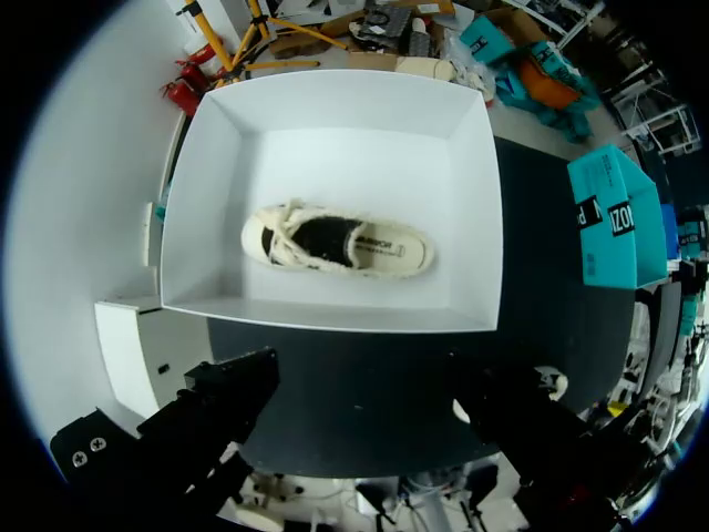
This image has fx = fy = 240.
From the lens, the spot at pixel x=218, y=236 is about 0.323 metres away.
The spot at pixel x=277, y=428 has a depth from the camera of 0.344 metres.
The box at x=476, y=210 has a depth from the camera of 0.257 metres.
